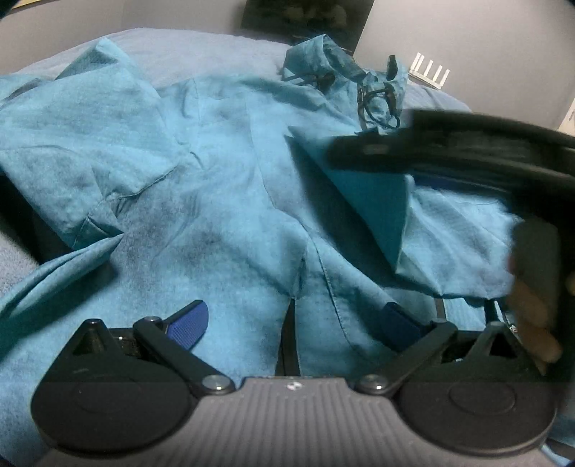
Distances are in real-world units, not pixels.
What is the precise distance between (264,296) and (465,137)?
15.4cm

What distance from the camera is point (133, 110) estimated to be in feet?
0.69

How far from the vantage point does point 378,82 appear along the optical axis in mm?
447

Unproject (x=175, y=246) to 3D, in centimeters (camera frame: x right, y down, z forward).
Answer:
(-8.3, 0.5, 18.0)

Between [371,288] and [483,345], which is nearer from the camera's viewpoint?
[483,345]

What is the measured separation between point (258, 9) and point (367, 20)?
759 millimetres

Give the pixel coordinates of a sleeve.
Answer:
(83, 151)

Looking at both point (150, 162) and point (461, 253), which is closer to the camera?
point (150, 162)

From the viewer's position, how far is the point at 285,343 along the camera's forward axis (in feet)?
0.56

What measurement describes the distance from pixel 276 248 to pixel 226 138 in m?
0.17

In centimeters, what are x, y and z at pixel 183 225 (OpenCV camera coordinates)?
(-8.3, -1.0, 19.5)

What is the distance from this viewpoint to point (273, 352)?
0.16 m

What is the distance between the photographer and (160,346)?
0.08 m

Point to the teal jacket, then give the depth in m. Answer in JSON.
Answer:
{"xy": [223, 201], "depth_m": 0.231}

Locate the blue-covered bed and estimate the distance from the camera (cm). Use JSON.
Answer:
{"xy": [201, 50], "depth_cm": 54.0}

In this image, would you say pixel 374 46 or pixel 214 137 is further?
pixel 374 46

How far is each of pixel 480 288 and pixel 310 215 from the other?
0.767ft

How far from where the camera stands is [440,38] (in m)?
1.32

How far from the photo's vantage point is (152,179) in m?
0.19

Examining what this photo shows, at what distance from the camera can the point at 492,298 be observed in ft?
0.85
